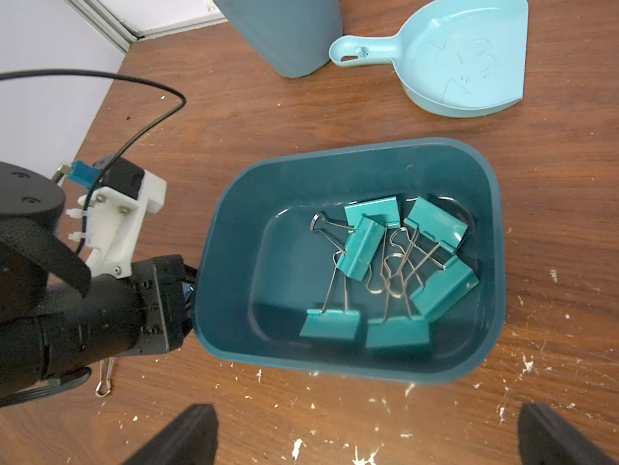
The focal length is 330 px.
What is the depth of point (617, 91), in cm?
29.0
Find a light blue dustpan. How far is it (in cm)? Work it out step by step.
Position in the image: (456, 51)
Opposite edges: (329, 53), (525, 53)
Apparent size = 525 − 329 = 196 px
True size ≈ 20.7 cm
Depth = focal length × true size / apparent size = 330 × 20.7 / 196 = 34.9 cm
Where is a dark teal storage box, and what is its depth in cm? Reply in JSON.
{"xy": [266, 266], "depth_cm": 34.5}
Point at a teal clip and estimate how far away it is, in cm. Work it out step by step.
Position in the image: (382, 209)
Opposite edges: (347, 220), (399, 211)
Apparent size = √((399 − 347)² + (220 − 211)²) = 53 px
True size ≈ 5.0 cm
Depth = focal length × true size / apparent size = 330 × 5.0 / 53 = 31.1 cm
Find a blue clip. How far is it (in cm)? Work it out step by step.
Position in the image: (447, 287)
Opposite edges: (419, 312), (468, 266)
Apparent size = √((468 − 419)² + (312 − 266)²) = 67 px
True size ≈ 5.2 cm
Depth = focal length × true size / apparent size = 330 × 5.2 / 67 = 25.6 cm
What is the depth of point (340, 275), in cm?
31.2
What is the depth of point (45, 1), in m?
0.558
